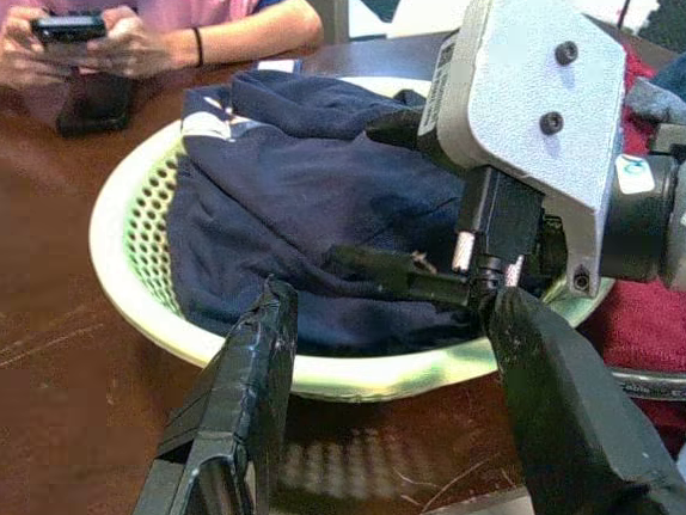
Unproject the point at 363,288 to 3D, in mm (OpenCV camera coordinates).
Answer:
(11, 16, 247)

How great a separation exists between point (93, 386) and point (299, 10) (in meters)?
0.61

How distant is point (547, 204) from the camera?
150 millimetres

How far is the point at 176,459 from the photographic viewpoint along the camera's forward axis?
2.67 inches

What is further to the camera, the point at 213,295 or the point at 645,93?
the point at 645,93

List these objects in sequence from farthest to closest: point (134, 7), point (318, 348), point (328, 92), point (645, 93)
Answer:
point (134, 7) → point (645, 93) → point (328, 92) → point (318, 348)

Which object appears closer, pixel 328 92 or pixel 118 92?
pixel 328 92

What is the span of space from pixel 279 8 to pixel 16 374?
0.60 metres

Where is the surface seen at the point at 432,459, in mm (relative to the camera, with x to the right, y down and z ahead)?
(43, 97, 234)

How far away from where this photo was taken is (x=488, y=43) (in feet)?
0.42

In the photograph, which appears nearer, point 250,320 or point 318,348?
point 250,320

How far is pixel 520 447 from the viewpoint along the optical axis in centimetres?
8.7

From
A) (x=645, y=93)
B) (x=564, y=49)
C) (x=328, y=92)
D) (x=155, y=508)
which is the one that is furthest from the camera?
(x=645, y=93)

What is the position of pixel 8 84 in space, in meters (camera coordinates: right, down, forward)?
(-0.377, -0.196, 0.547)

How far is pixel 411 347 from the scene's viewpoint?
0.787 feet

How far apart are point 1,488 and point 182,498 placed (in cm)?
22.7

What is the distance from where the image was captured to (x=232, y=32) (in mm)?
654

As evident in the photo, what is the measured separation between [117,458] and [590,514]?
22.9 cm

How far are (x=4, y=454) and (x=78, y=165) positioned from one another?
0.29 meters

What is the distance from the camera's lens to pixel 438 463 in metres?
0.23

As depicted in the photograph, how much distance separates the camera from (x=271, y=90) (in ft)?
1.10

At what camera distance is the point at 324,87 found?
0.34m

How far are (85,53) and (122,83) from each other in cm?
6.0
